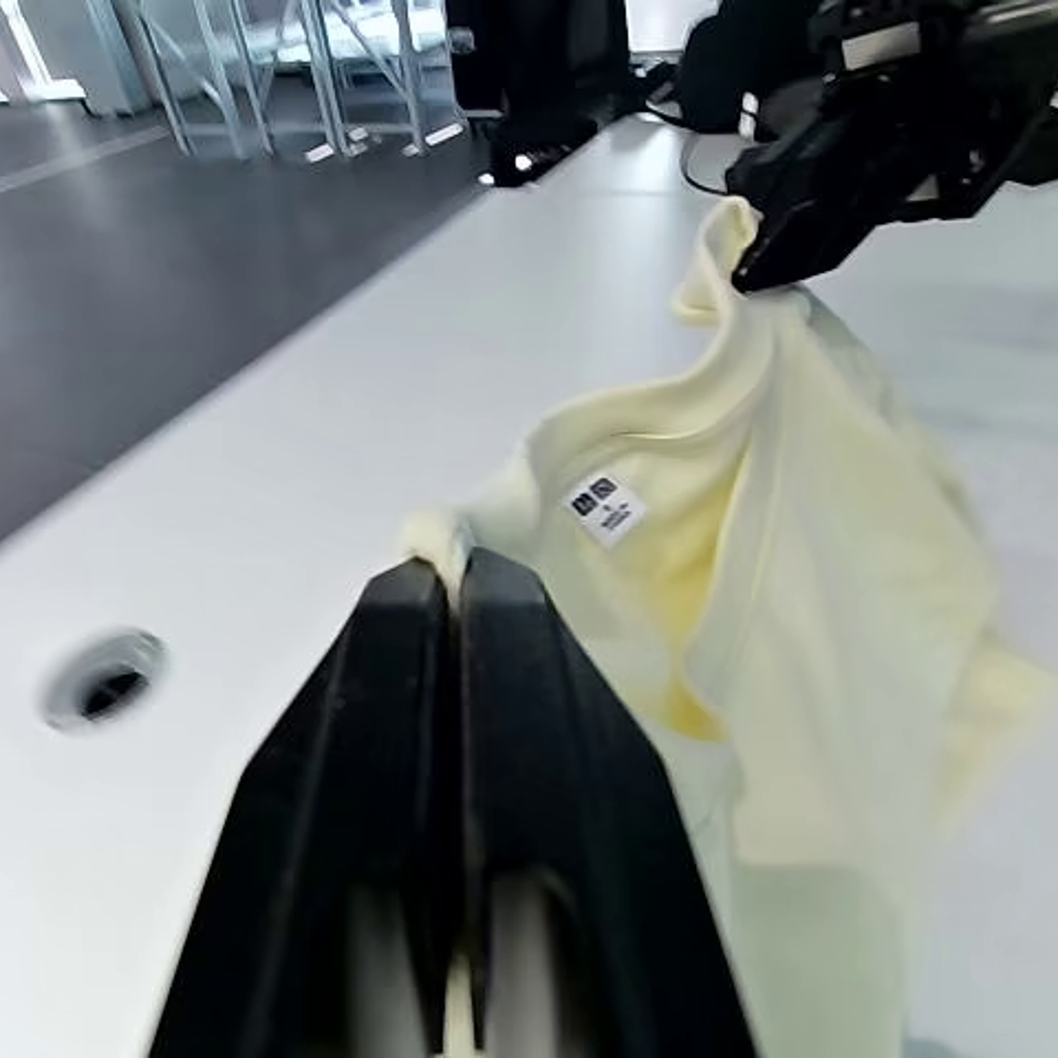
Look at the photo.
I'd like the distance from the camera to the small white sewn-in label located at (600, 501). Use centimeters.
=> 14.7 centimeters
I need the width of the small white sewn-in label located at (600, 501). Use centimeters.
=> 1.6 centimeters
